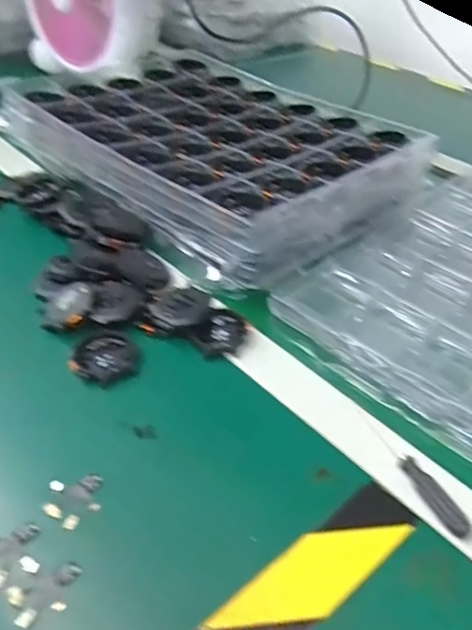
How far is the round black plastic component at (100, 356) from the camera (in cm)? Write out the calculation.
Edge pixels: (68, 361), (141, 361)
Real size ≈ 5.8 cm
Apparent size = 141 - 68 = 73 px
Focal length ≈ 570 px
Distance = focal length * real size / apparent size = 570 * 5.8 / 73 = 45.3 cm
